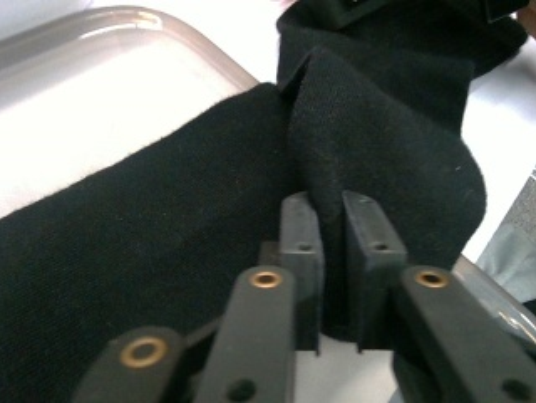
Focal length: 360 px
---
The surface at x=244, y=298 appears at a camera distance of 2.5 inches.
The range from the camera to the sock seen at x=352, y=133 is 4.3 inches.
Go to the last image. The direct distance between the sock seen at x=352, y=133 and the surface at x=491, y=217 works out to 3.1 inches.
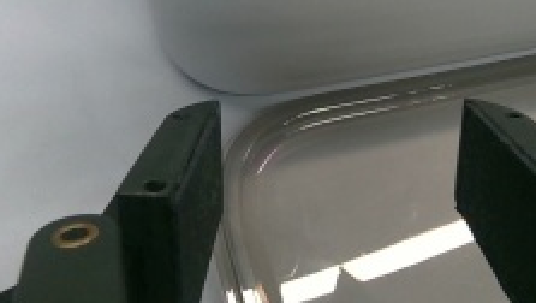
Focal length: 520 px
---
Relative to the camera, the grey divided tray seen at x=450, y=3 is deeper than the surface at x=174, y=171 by 2.6 inches.
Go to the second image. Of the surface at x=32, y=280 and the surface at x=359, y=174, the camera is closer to the surface at x=32, y=280.
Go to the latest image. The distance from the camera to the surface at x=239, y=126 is 6.1 inches.
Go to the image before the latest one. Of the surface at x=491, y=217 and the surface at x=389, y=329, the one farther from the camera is the surface at x=491, y=217.
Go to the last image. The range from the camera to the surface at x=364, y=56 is 6.0 inches.
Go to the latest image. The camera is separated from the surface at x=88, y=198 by 5.5 inches.
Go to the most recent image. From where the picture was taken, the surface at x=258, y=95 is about 6.3 inches away.
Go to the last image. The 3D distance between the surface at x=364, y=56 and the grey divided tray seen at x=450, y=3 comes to 1.1 inches.
